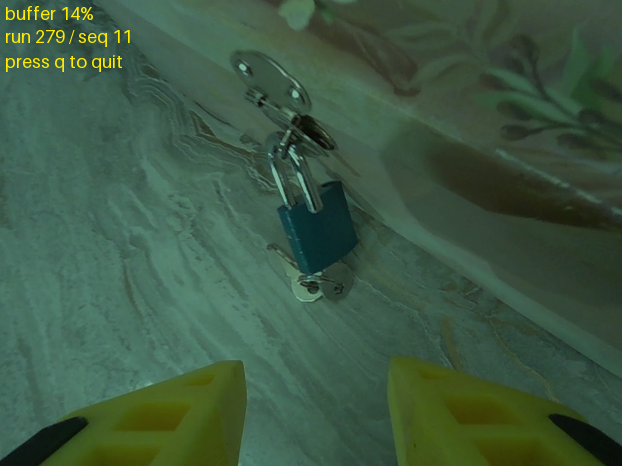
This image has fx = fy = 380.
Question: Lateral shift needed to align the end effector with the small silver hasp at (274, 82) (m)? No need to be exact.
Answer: Left: 0.01 m

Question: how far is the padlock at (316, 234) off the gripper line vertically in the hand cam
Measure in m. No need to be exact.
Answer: Up: 0.02 m

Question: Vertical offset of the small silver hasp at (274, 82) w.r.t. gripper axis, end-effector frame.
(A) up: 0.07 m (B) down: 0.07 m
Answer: (A)

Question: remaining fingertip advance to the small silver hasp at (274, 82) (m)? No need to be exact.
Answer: 0.02 m

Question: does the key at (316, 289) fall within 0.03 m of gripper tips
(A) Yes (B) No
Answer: (B)

